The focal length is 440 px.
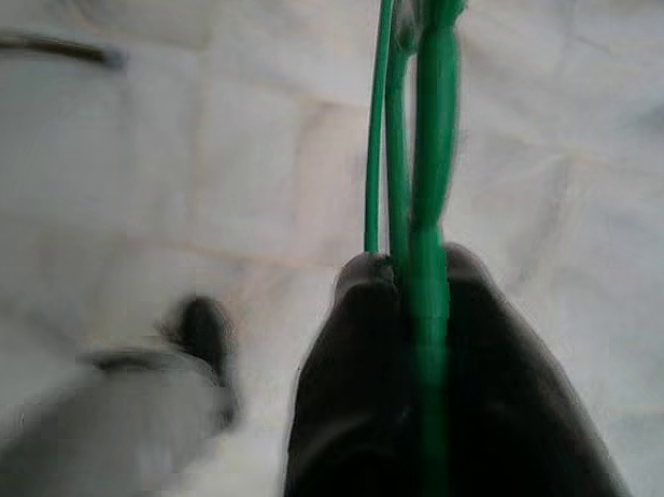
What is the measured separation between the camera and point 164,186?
0.612 meters

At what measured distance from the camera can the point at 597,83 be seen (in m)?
0.780

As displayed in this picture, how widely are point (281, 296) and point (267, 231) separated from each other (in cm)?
9.5

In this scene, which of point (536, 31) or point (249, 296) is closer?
point (249, 296)

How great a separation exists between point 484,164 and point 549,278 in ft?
0.694

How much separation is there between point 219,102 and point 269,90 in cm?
7.5

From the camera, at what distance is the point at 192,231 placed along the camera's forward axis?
614mm

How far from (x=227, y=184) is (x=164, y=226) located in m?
0.106

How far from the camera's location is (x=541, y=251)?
69.6 centimetres

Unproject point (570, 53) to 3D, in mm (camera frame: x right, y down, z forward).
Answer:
(430, -352, 775)

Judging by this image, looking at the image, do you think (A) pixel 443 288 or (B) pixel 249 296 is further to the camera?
(B) pixel 249 296

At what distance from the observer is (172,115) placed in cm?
61.7

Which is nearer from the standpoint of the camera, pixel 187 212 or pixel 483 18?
pixel 187 212

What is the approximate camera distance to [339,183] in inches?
25.37

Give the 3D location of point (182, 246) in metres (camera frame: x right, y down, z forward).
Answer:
(-0.210, -0.002, 0.612)

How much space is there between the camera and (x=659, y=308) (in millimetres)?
750

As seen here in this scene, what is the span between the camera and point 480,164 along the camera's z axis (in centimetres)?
68.3

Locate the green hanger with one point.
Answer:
(429,119)
